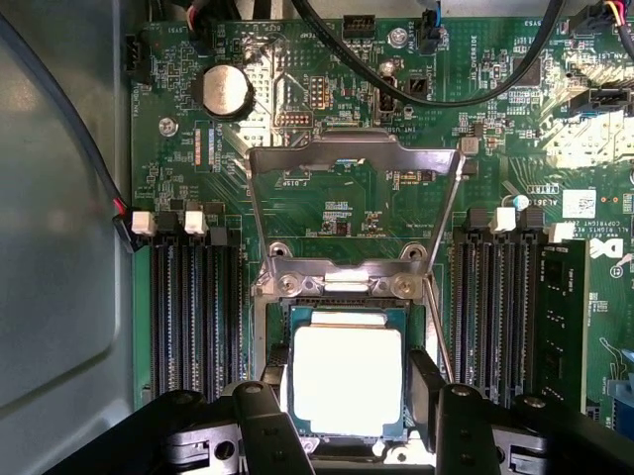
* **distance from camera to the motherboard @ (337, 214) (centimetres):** 16.0
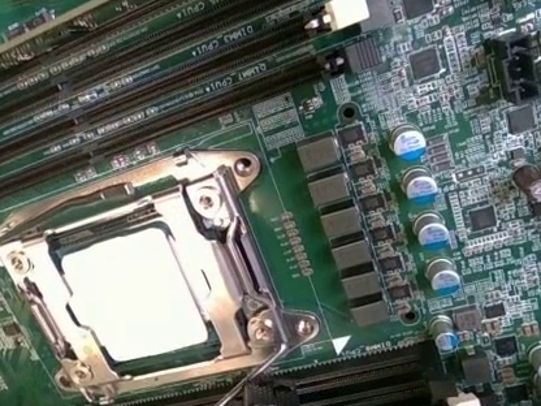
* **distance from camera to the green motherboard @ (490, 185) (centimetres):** 14.5
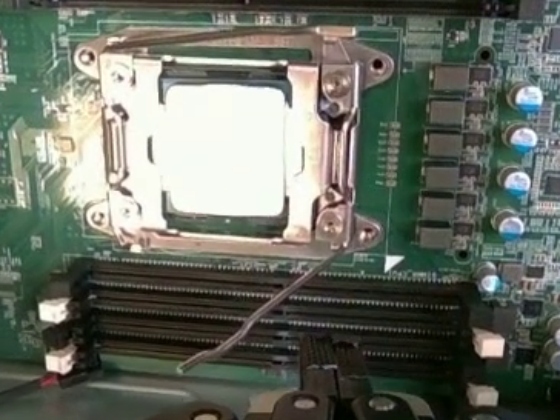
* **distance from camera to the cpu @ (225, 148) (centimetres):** 19.2
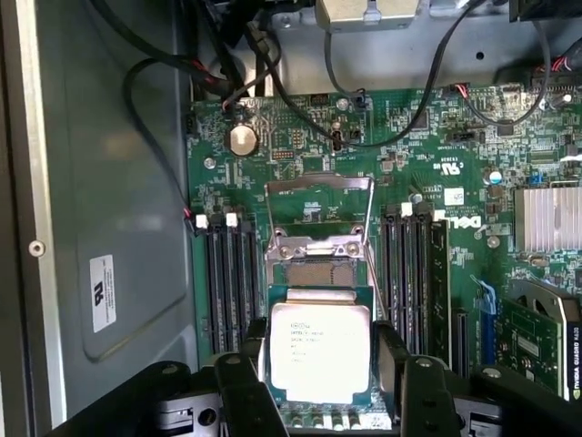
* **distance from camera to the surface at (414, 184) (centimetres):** 24.7
